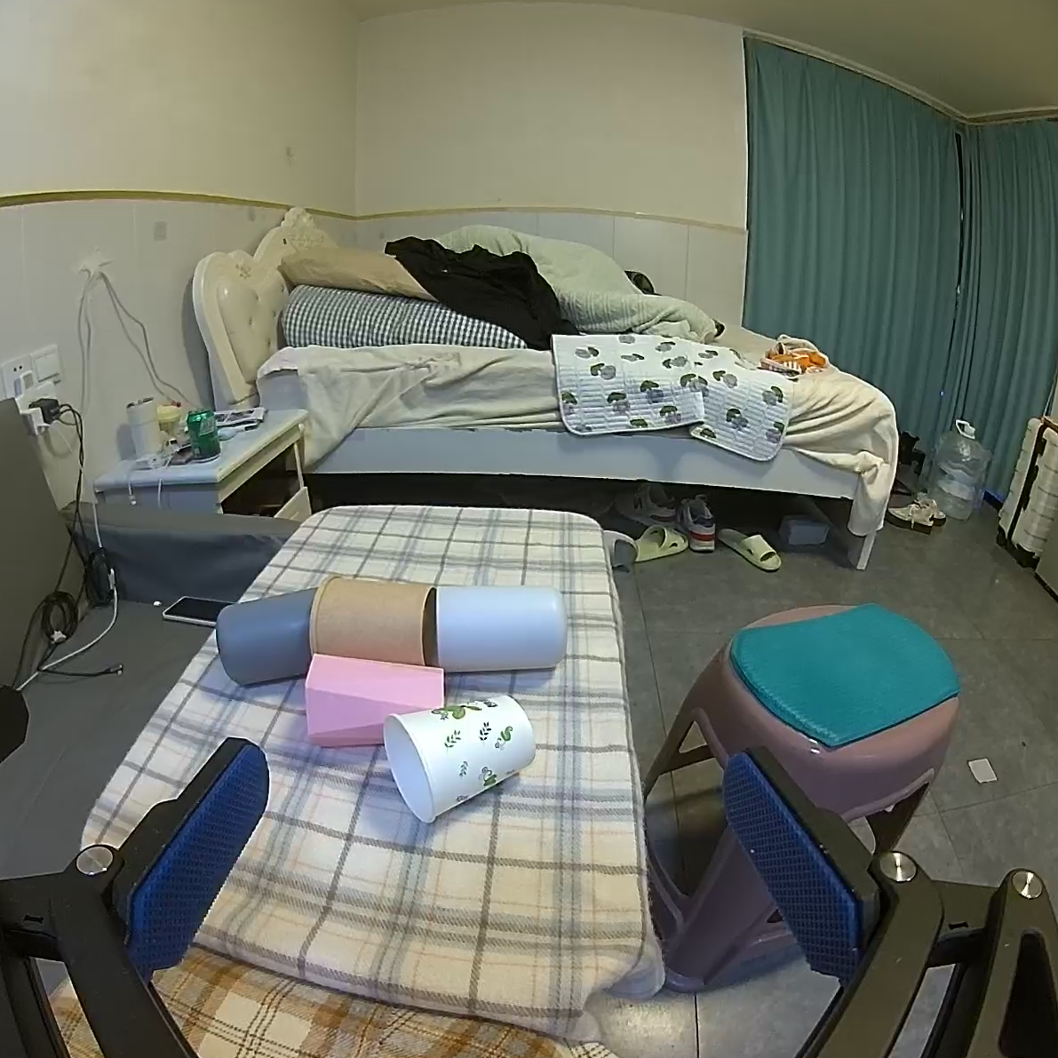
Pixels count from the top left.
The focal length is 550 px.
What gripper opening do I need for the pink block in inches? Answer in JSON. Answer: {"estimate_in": 2.3}
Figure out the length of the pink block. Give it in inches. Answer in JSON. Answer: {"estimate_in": 3.7}
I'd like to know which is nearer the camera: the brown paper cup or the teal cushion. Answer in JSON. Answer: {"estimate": "brown paper cup"}
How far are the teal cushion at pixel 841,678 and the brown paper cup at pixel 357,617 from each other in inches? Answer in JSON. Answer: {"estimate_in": 19.1}
